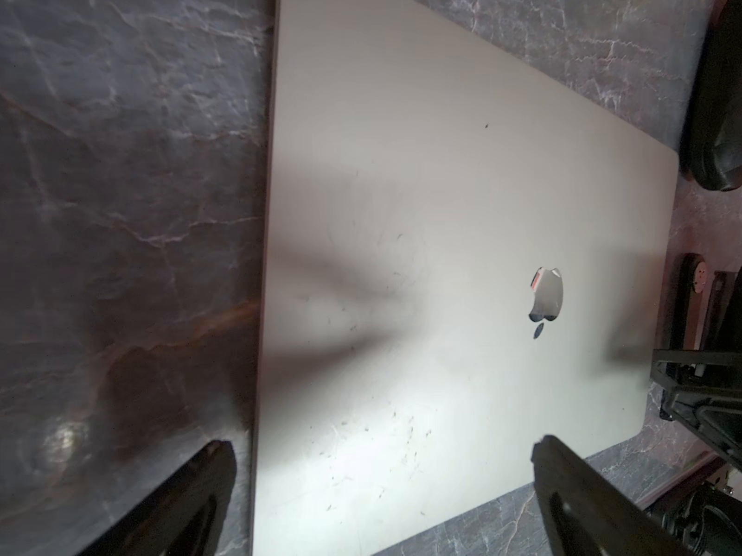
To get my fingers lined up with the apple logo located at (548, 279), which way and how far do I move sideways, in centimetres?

Right by 9 cm

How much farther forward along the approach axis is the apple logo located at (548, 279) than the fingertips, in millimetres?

About 94 mm

